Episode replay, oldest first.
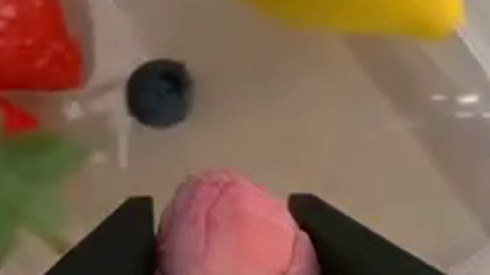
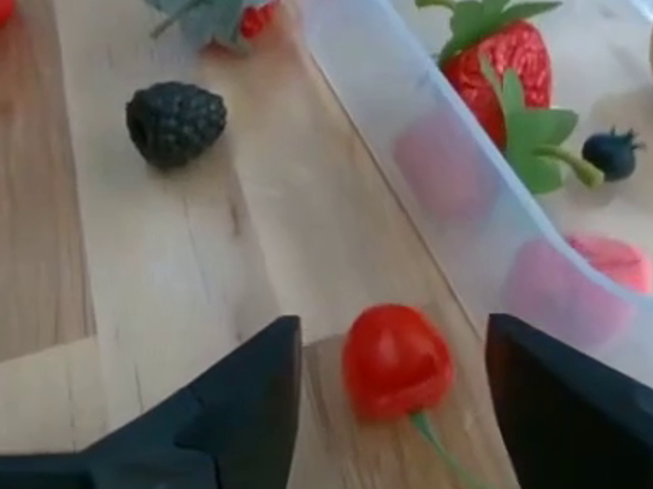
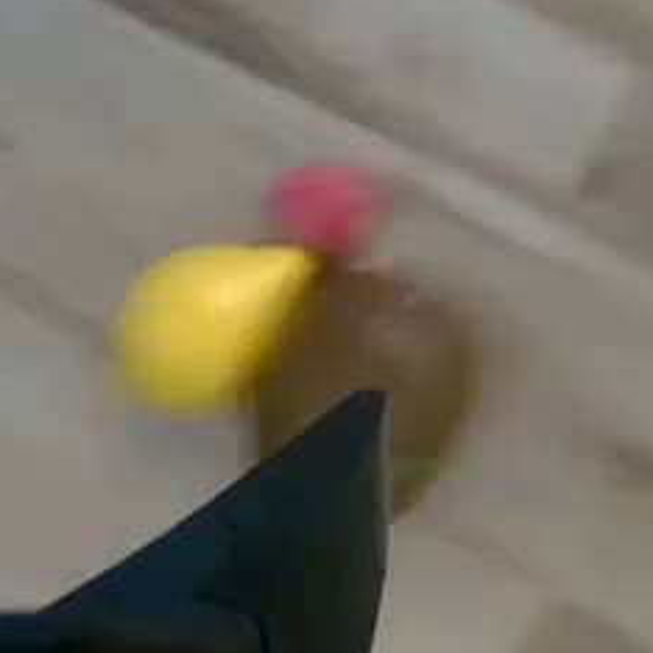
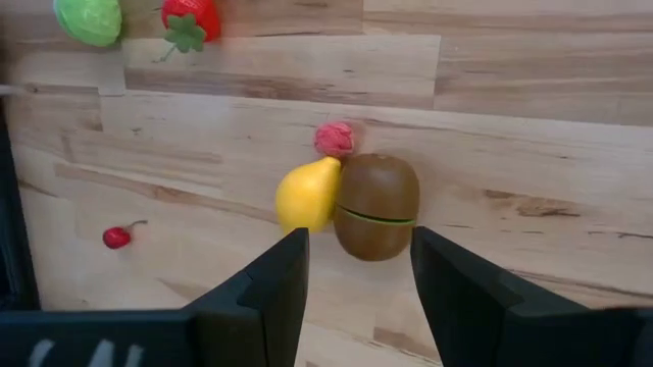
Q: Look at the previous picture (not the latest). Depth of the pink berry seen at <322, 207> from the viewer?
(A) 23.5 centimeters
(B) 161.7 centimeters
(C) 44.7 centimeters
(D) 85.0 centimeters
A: A
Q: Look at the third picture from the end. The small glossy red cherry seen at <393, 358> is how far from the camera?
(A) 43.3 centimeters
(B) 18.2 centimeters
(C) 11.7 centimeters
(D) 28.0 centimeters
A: C
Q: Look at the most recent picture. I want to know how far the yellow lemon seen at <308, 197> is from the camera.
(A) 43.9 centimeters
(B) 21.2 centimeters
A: B
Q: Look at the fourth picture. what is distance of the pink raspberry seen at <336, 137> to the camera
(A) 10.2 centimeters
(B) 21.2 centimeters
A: B
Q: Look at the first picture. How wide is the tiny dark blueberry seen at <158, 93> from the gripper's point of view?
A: 1.5 centimeters
